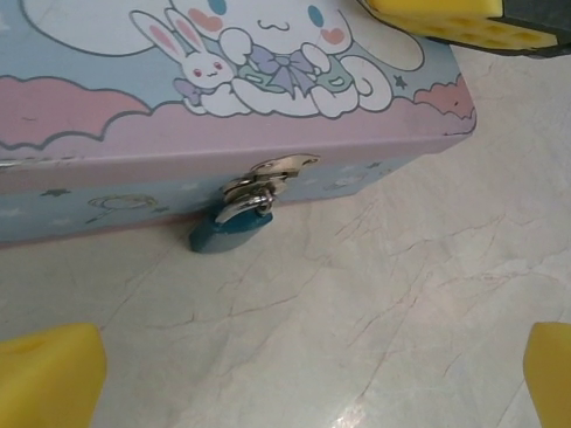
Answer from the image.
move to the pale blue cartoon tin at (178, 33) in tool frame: left 35 millimeters, up 53 millimeters, forward 55 millimeters
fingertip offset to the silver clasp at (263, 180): left 15 millimeters, up 8 millimeters, forward 59 millimeters
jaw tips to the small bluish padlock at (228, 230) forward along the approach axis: 67 millimeters
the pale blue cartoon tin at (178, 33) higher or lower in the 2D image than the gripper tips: higher
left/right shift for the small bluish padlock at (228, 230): left 29 millimeters
